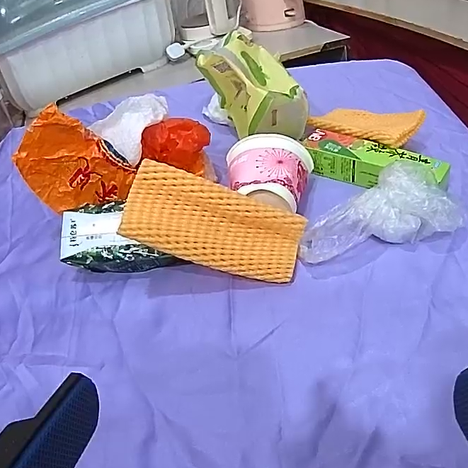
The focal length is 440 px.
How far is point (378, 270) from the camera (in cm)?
33.5
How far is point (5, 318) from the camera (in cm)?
34.2
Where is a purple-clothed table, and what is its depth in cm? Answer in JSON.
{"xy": [243, 386], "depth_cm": 27.5}
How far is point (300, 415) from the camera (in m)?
0.26
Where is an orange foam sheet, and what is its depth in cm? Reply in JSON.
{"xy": [210, 228], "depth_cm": 32.6}
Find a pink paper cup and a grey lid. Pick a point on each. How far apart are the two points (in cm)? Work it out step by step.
Pink paper cup: pixel (267, 170), depth ~ 37.0 cm
Grey lid: pixel (76, 13), depth ~ 67.9 cm
Offset across the image ~ 52.2 cm
Depth offset = 67.9 - 37.0 = 30.9 cm
Straight-line distance = sqrt(offset across the image**2 + depth offset**2) = sqrt(52.2**2 + 30.9**2) = 60.7 cm
